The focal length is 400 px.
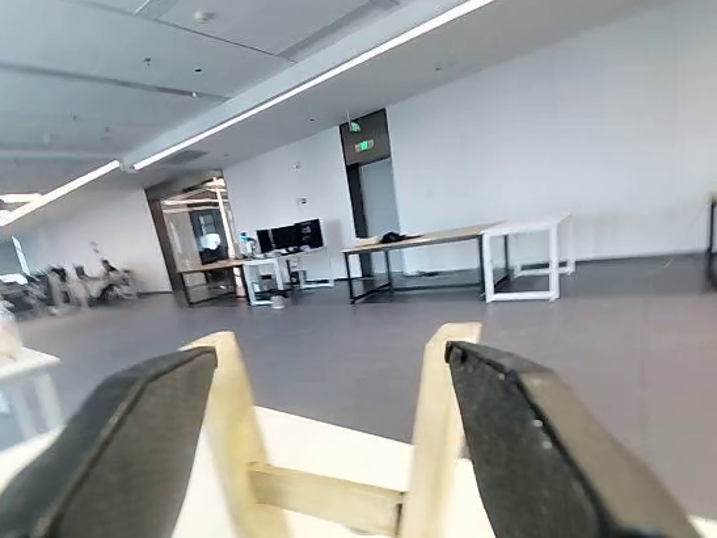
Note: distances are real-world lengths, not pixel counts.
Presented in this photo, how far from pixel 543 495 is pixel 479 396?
0.02 m

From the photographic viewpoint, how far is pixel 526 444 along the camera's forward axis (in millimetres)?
63

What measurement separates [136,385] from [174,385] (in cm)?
1.1

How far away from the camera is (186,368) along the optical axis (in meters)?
0.08

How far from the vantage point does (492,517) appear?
7.5 centimetres

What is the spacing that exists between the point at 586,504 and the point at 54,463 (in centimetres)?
7.4

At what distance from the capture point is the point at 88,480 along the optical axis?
0.05 meters

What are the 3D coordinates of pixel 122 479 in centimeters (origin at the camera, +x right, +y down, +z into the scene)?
(-3.7, 3.3, 5.8)

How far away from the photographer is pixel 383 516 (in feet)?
0.54

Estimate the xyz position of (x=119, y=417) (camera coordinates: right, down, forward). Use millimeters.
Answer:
(-38, 24, 60)

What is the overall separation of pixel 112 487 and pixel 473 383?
0.07 meters

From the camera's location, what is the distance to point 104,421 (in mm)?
59

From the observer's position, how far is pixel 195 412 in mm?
84

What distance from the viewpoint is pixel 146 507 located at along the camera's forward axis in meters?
0.06

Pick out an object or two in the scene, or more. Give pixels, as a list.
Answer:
- crossbar (323, 495)
